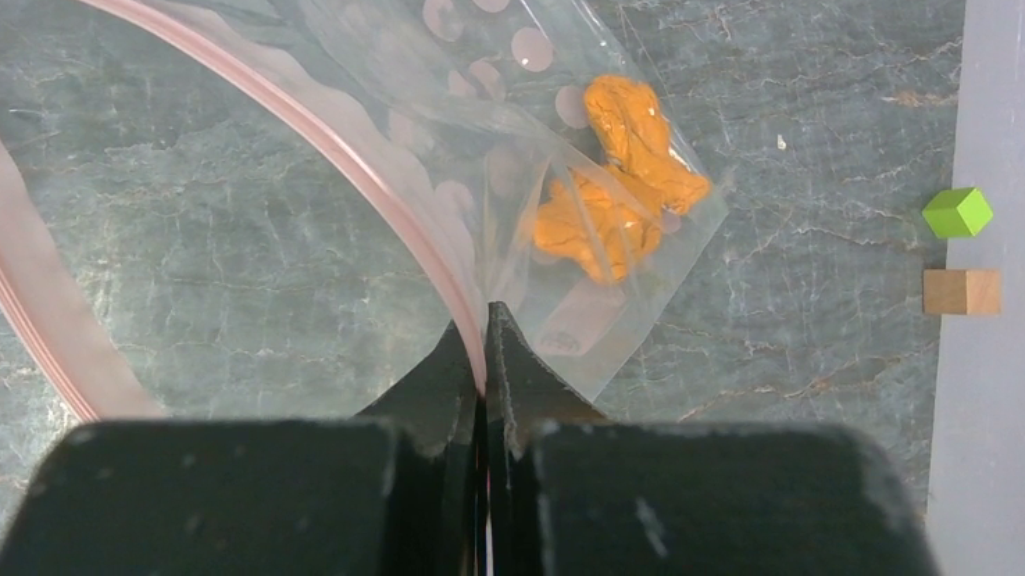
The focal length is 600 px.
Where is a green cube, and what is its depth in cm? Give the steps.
Position in the image: (957, 214)
Endpoints: (956, 189), (958, 237)
Apparent size = sqrt((958 - 956)^2 + (237 - 189)^2) = 48 px
Real size ≈ 3.2 cm
Depth = focal length * real size / apparent size = 600 * 3.2 / 48 = 40.0 cm
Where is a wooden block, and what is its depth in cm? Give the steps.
Position in the image: (961, 292)
Endpoints: (962, 269), (962, 314)
Apparent size = 314 - 269 = 45 px
Real size ≈ 2.9 cm
Depth = focal length * real size / apparent size = 600 * 2.9 / 45 = 38.7 cm
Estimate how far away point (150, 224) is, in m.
0.283
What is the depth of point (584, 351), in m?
0.339
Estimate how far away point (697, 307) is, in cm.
36.1
